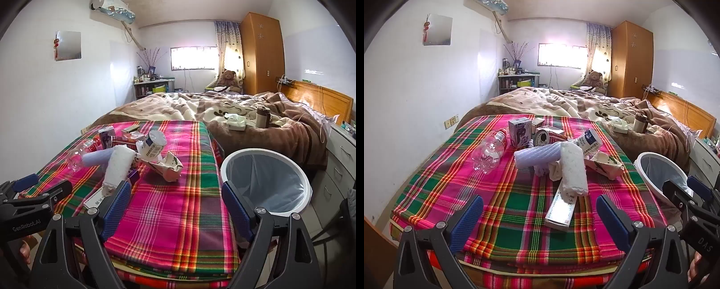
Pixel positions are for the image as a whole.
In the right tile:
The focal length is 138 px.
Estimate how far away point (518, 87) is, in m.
2.277
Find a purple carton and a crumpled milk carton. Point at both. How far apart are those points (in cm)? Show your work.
Purple carton: at (519, 132), depth: about 34.0 cm
Crumpled milk carton: at (607, 165), depth: about 25.5 cm
Offset in the image plane: about 20.4 cm
Depth offset = 34.0 - 25.5 = 8.5 cm
Distance = sqrt(offset in the image plane^2 + depth offset^2) = sqrt(20.4^2 + 8.5^2) = 22.1 cm
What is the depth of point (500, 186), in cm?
25.1
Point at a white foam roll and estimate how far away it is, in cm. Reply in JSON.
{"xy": [574, 168], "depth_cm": 21.7}
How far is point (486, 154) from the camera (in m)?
0.258
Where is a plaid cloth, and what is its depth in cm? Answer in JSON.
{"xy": [437, 177], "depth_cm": 24.8}
